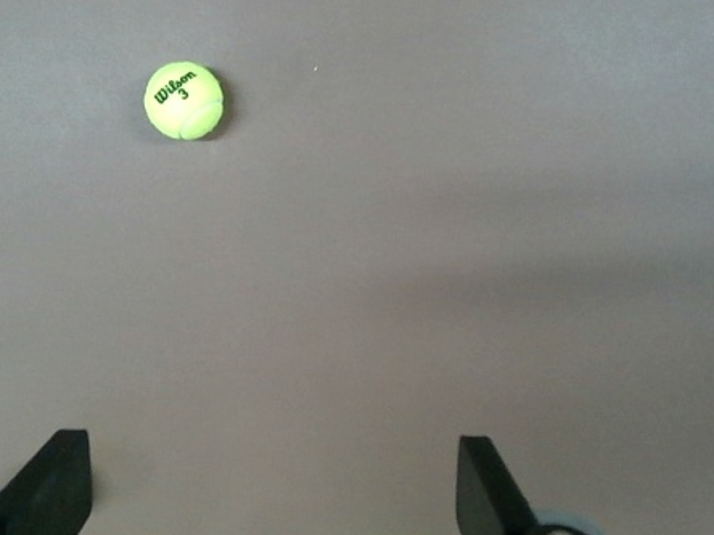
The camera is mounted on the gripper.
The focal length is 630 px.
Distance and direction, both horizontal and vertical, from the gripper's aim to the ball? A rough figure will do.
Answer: 10 cm to the left, 15 cm up
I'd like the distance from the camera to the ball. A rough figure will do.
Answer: 53 cm
